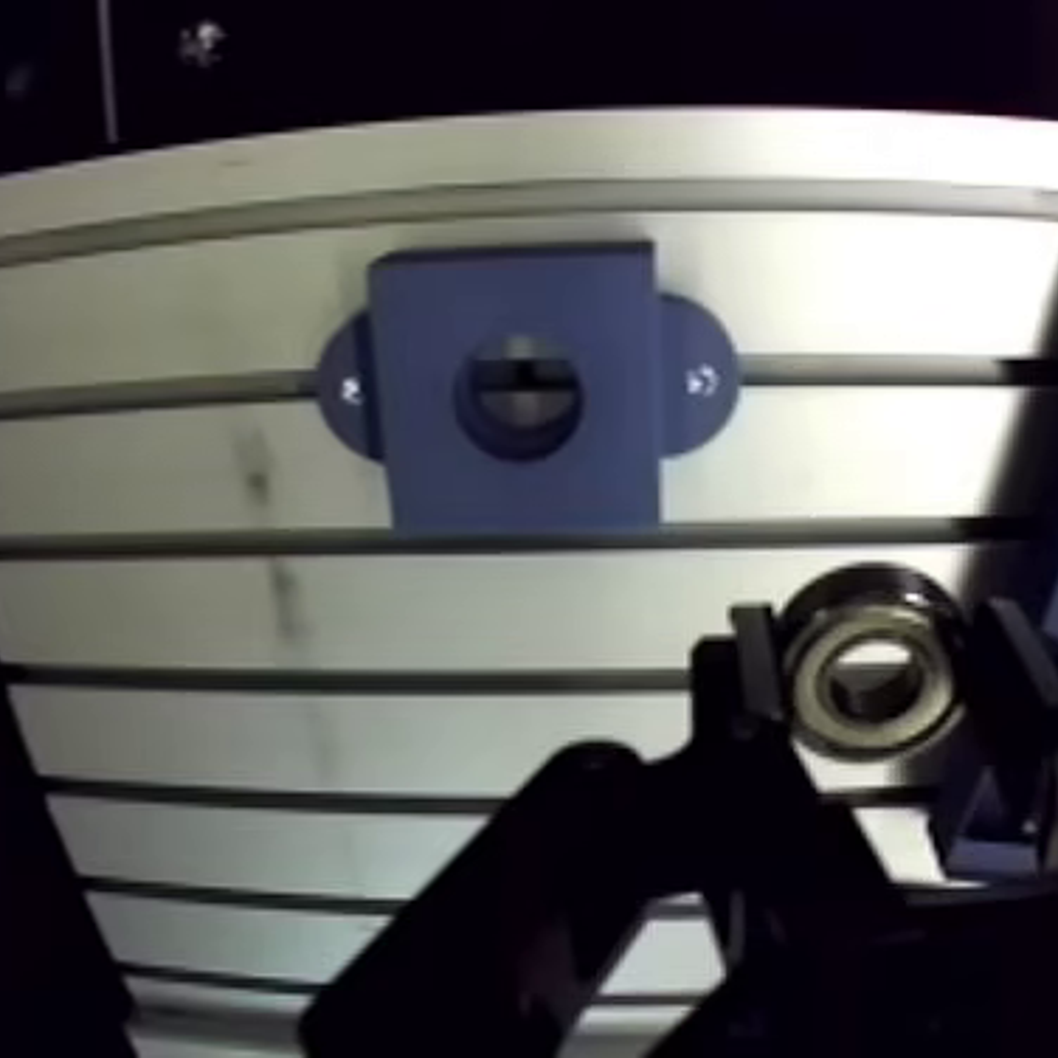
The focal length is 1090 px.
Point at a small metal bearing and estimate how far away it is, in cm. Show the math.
Pixel: (868, 713)
Endpoints: (869, 566), (869, 758)
Apparent span = 758 - 566 = 192 px
True span ≈ 3.3 cm
Distance = focal length · true span / apparent span = 1090 · 3.3 / 192 = 18.7 cm
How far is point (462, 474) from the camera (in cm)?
28.6
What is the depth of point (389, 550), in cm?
32.4
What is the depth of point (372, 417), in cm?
29.4
